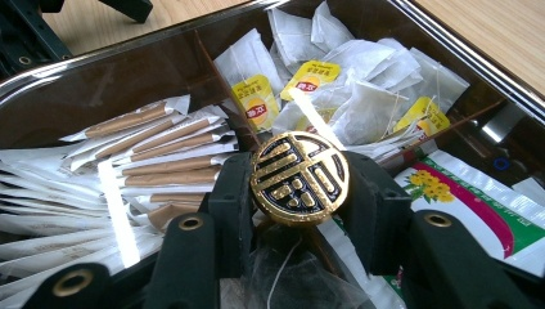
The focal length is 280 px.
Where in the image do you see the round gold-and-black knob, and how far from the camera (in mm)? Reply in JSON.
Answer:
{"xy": [298, 177], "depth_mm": 90}

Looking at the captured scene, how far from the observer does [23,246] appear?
0.110 metres

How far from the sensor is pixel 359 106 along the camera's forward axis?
0.146 m

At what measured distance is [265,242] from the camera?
107mm

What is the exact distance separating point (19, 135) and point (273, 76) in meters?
0.140

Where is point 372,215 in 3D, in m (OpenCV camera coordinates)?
(0.026, 0.016, 0.072)

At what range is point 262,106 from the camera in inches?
6.42

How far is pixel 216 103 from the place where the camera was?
17.8 centimetres

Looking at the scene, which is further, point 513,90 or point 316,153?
point 513,90

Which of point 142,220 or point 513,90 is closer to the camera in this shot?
point 142,220

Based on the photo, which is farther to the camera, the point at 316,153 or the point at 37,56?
the point at 37,56

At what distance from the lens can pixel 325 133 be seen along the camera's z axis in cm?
14.4

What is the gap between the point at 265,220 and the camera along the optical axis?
9.6cm

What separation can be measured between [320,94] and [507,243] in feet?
0.320

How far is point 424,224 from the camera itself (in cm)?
6.5

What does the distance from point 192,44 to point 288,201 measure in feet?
0.429

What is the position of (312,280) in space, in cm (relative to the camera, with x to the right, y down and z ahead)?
(1.4, 4.4, 9.7)

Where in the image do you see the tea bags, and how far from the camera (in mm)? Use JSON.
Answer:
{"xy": [360, 95], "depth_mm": 145}

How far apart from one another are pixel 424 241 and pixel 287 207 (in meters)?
0.038
